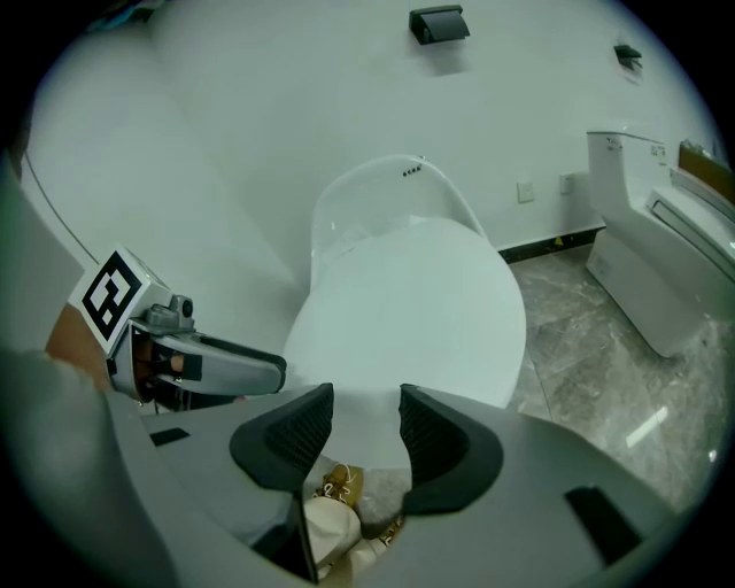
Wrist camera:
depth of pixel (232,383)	10.5 centimeters.
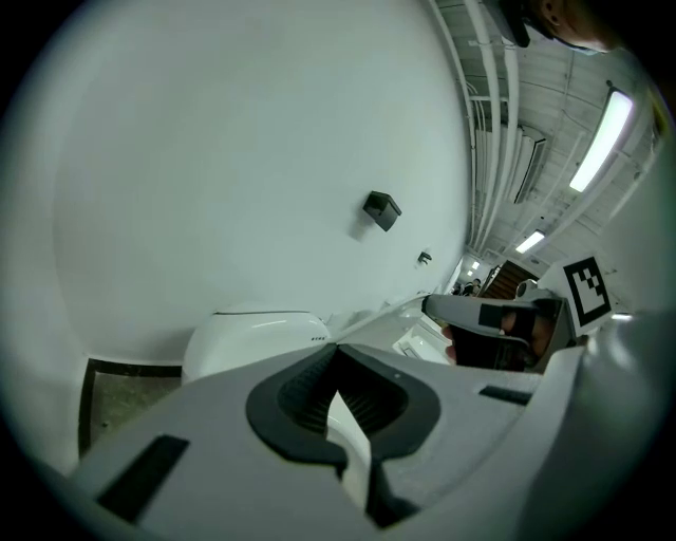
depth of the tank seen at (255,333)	28.5 centimeters.
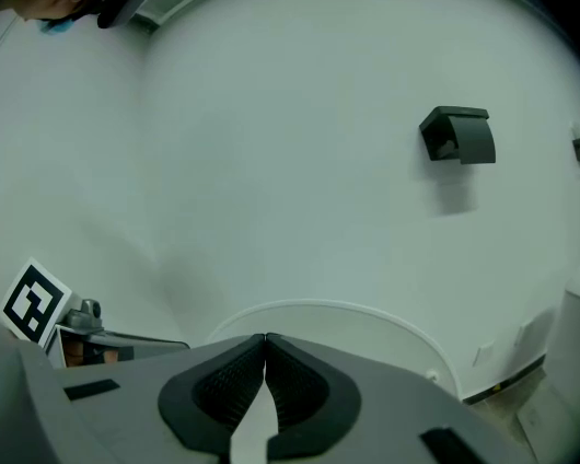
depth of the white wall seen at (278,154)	43.7 centimeters.
